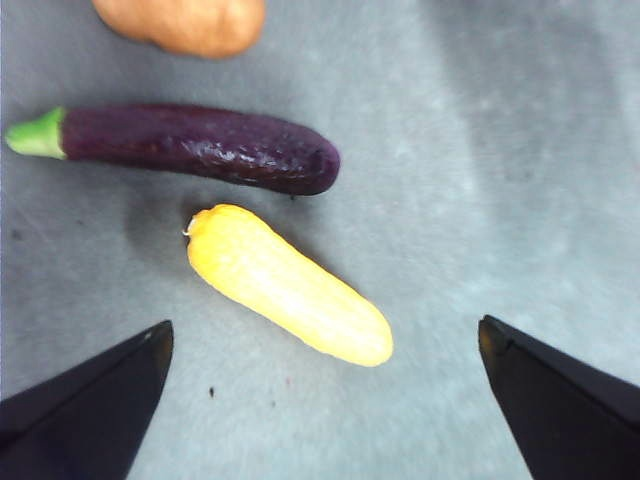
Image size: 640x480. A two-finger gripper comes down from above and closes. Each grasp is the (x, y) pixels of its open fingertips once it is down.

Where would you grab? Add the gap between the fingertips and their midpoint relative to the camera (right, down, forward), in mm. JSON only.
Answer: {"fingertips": [[184, 198], [193, 102]], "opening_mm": 59, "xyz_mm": [-79, -52, 260]}

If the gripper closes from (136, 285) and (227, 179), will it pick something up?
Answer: No

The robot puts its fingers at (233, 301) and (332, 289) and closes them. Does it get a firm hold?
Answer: No

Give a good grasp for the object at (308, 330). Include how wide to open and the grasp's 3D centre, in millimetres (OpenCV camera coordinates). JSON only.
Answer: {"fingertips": [[256, 341], [312, 254]], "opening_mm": 61, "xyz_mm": [-25, 32, 265]}

